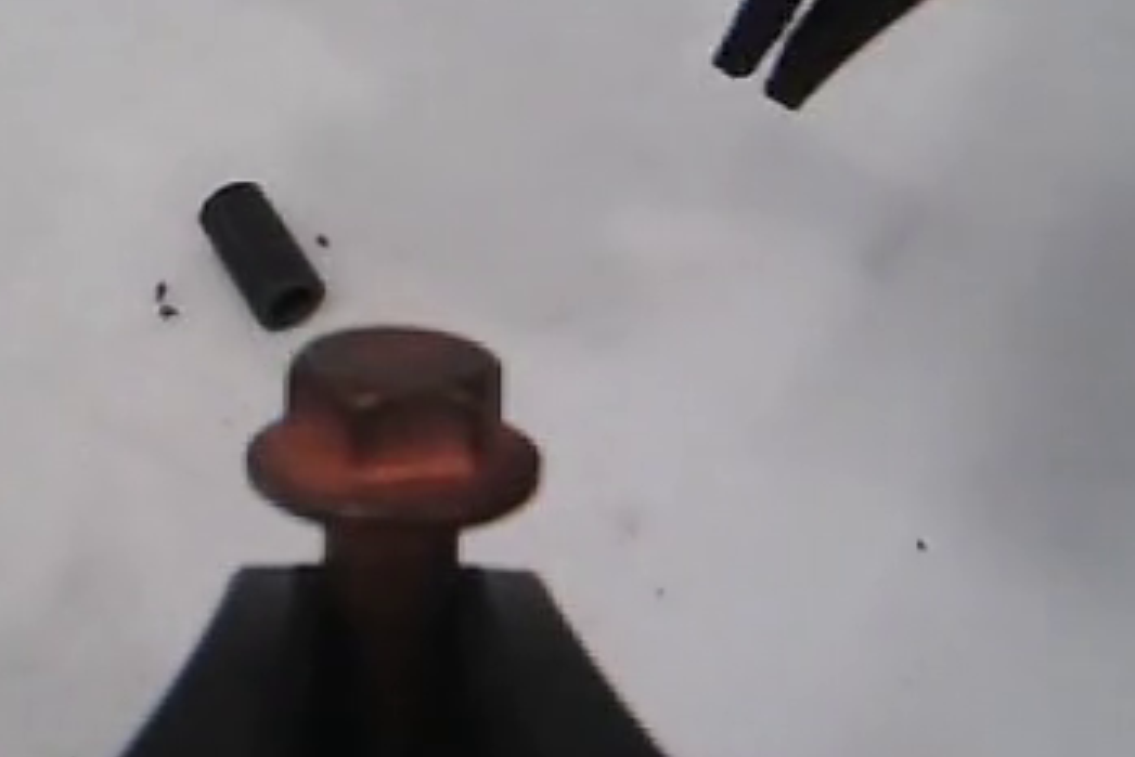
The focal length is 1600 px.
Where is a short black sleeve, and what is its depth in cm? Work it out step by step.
Location: (258, 258)
Edge pixels: (222, 189), (301, 320)
Span in pixels = sqrt((301 - 222)^2 + (320 - 189)^2) = 153 px
True span ≈ 3.5 cm
Depth = focal length * true span / span in pixels = 1600 * 3.5 / 153 = 36.6 cm
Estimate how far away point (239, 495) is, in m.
0.342
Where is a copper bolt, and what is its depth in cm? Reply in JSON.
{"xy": [391, 440], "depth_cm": 10.1}
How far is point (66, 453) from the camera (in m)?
0.349
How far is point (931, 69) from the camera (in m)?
0.419
